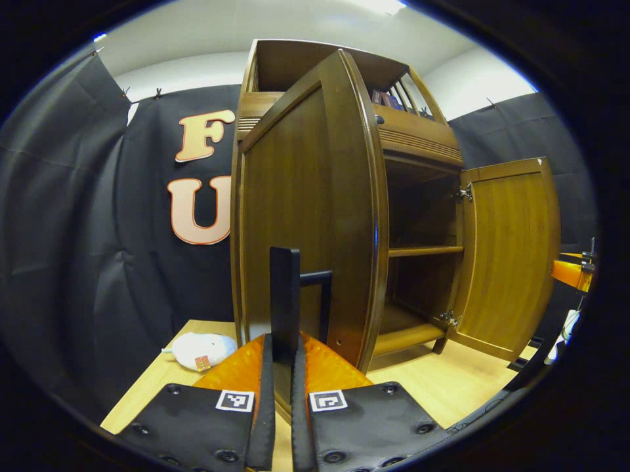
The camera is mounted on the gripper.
Camera-to-point at (399,266) range?

roughly 0.803 meters

Report the depth value at the point at (172,286).

roughly 0.817 meters

Give me the direct distance from the point at (172,286) to the point at (357,325).

roughly 1.011 meters

How far is the point at (136,295) to the point at (399,266)?

roughly 1.164 meters

Estimate the camera's range to the point at (357,325).

roughly 0.127 meters

Determine whether the point at (162,105) is positioned farther from the camera than the point at (137,355).

yep

